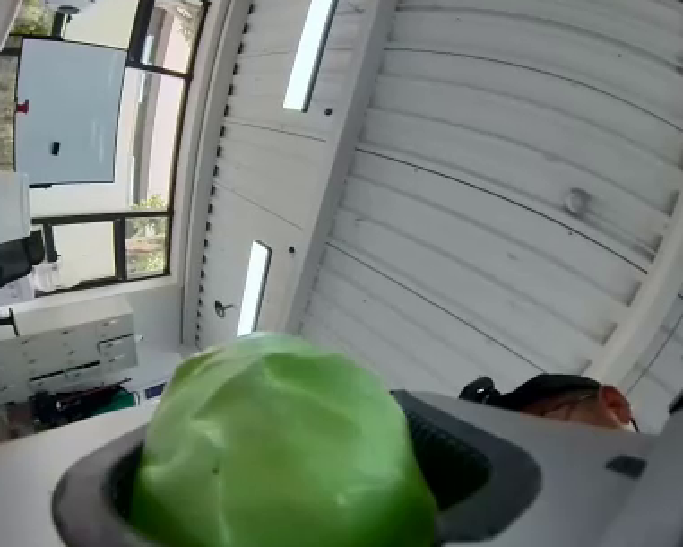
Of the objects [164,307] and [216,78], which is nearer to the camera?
[216,78]

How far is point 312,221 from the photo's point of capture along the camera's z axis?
72.98 inches

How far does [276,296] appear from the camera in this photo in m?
2.51

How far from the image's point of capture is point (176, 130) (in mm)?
2596

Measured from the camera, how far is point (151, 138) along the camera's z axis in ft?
7.94

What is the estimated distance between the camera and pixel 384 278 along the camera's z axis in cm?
184.3

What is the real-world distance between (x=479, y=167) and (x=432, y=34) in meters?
0.89

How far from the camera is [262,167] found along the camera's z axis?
2359 mm

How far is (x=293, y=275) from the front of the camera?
2048 mm

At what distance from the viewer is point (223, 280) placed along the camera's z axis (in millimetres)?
3073

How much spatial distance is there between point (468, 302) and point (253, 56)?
2.94 m

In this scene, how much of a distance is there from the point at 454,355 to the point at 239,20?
12.182ft

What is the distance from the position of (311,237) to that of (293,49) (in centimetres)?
170.7

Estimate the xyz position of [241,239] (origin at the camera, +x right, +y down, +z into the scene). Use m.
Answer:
(-1.060, -0.365, 2.719)

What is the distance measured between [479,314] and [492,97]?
1209 mm

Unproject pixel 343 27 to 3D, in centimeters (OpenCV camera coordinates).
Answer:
(8.6, -184.6, 162.1)

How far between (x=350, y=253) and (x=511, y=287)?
105.9 cm

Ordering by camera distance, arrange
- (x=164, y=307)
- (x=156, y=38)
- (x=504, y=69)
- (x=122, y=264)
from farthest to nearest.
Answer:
(x=164, y=307) → (x=122, y=264) → (x=156, y=38) → (x=504, y=69)

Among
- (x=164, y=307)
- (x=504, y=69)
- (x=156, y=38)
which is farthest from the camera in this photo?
(x=164, y=307)

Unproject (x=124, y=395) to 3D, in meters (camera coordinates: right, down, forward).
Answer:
(-2.998, 1.794, 2.896)

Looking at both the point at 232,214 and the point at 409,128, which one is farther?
the point at 232,214

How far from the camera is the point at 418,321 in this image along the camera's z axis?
5.760ft
